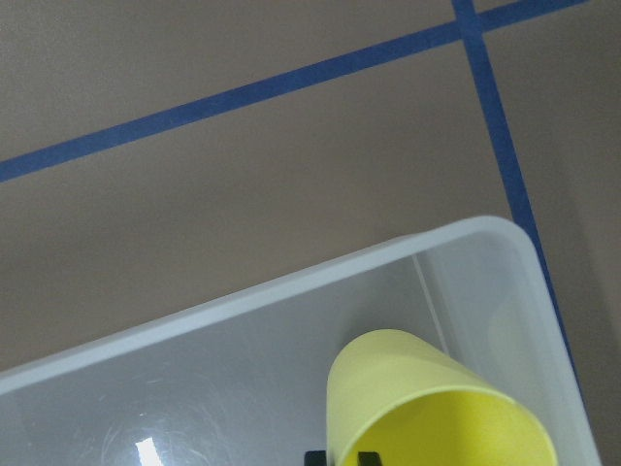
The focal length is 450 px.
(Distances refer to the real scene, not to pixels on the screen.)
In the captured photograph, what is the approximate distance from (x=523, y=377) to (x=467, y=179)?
0.100m

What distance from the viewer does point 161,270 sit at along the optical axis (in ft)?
0.762

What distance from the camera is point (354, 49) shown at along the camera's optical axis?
224 mm

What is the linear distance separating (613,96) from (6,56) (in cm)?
30.6

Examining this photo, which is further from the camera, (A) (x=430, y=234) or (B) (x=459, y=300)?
(B) (x=459, y=300)

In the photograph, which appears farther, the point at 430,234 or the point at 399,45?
the point at 399,45

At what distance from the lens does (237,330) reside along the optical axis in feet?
0.760

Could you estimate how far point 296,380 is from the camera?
232 mm

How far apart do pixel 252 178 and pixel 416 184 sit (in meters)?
0.083

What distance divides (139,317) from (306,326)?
0.087 m

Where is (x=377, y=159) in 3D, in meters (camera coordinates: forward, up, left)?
(0.226, 0.038, -0.034)

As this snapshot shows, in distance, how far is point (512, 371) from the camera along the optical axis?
17.7cm

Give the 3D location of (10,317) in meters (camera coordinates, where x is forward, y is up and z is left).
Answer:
(0.235, -0.043, 0.158)

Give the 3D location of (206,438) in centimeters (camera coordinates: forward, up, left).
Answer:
(23.5, -10.5, 5.4)

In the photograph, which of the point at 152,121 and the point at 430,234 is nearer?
the point at 430,234

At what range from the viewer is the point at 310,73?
225 mm

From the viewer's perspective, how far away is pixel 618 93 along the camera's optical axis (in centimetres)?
22.1

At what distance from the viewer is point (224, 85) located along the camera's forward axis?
227mm

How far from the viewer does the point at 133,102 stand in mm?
228

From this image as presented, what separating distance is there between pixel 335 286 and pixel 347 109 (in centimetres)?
8.9

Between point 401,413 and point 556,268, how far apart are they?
0.348 feet
